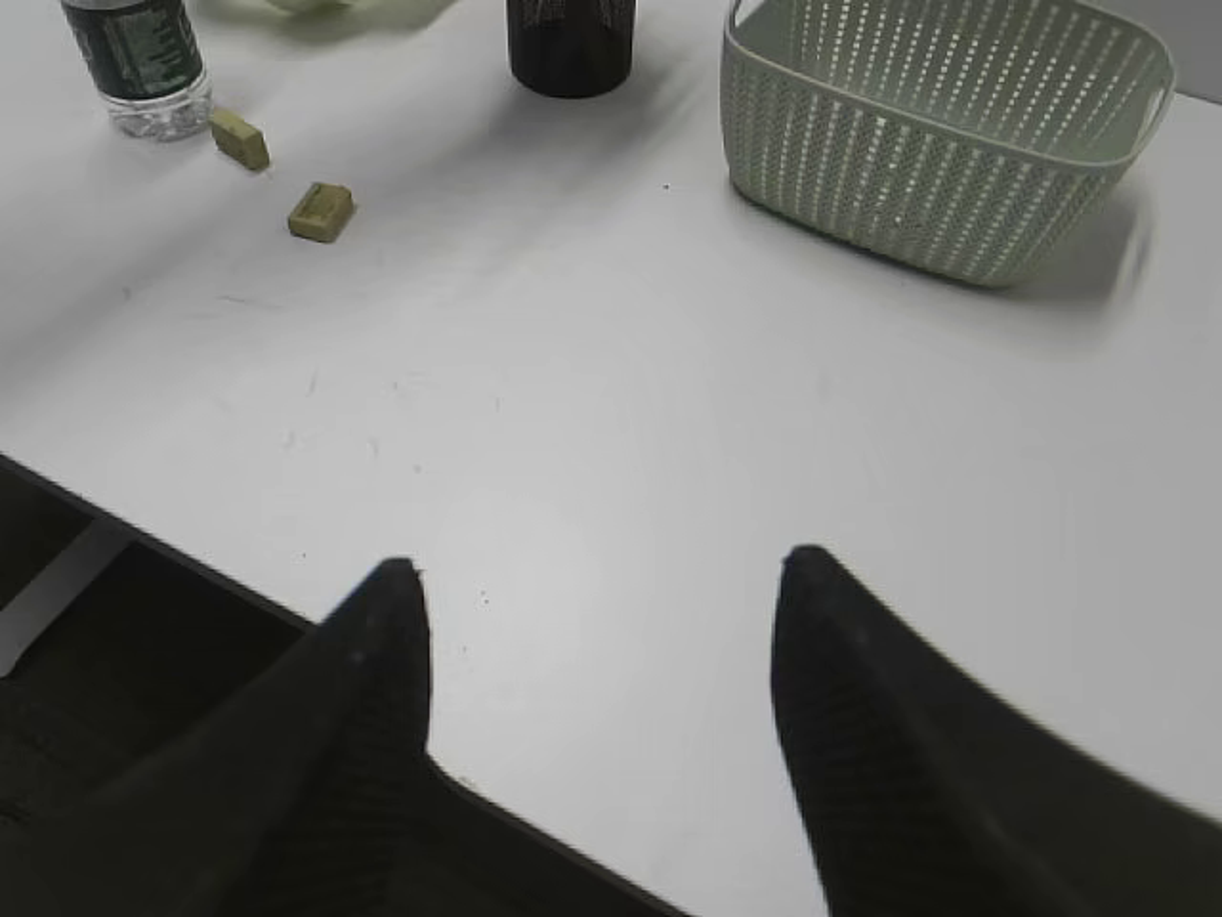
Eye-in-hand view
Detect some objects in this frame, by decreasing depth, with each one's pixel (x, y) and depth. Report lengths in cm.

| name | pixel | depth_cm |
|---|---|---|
| black cup | [558, 48] | 55.1 |
| small yellow block | [233, 136] | 50.8 |
| clear bottle | [144, 58] | 49.3 |
| small yellow block | [325, 209] | 48.4 |
| gray plastic basket | [963, 140] | 41.6 |

